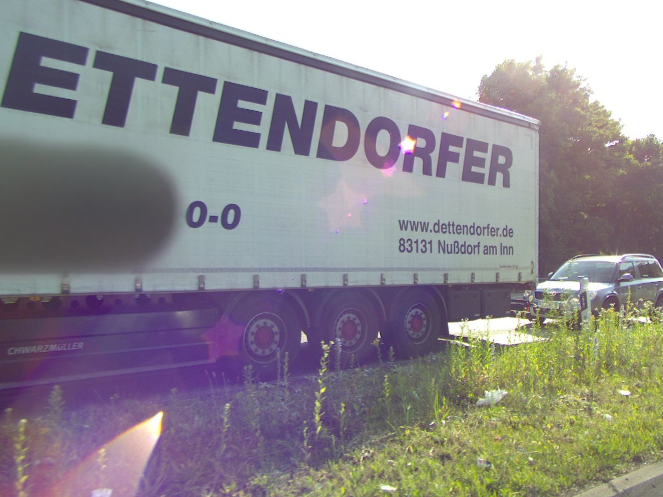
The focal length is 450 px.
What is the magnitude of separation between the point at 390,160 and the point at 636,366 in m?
3.93

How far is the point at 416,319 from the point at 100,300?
4.54 m

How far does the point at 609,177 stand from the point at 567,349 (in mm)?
41139

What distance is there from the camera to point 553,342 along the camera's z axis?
5459mm

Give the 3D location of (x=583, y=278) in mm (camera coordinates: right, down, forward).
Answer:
(3821, 443, 7135)

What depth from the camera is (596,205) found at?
1681 inches

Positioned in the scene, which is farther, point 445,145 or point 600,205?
point 600,205

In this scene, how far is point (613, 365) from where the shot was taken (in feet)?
18.9

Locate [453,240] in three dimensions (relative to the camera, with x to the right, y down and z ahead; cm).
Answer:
(193, -11, 736)

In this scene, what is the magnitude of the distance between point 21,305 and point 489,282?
24.7 ft

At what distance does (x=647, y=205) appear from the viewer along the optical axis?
134 ft

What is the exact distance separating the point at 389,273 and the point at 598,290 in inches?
234

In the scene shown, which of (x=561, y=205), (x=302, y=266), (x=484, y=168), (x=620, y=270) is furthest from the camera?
(x=561, y=205)

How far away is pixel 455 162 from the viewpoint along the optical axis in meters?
7.41

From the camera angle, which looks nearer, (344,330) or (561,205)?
(344,330)

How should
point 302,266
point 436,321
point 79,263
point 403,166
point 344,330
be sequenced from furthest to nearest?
point 436,321
point 403,166
point 344,330
point 302,266
point 79,263

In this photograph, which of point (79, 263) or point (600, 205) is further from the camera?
point (600, 205)

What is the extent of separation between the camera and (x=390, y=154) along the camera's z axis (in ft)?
21.7

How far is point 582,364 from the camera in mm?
5360

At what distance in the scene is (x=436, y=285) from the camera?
26.4 ft

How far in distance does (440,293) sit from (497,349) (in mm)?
2008

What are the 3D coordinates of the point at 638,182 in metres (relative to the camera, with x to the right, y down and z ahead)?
(25.50, -5.25, 39.50)

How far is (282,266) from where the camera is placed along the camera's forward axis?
5517 mm
